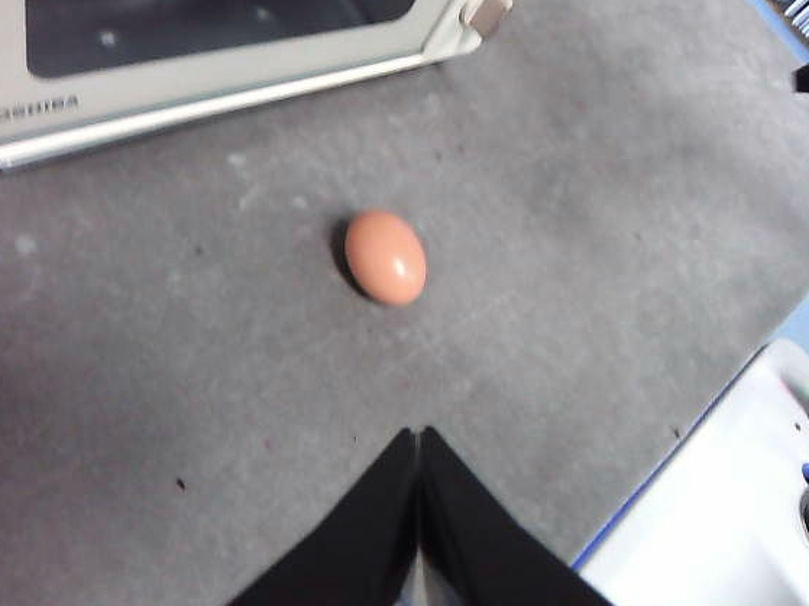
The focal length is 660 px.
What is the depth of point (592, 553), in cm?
37.8
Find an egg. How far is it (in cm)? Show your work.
Position in the image: (384, 250)
Opposite edges: (385, 211), (385, 303)
Size in the image = 303 - 211 = 92 px
True size ~ 5.3 cm
Depth = focal length * true size / size in the image = 660 * 5.3 / 92 = 38.0 cm
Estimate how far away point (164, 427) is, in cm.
30.8
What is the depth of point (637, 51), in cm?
68.3
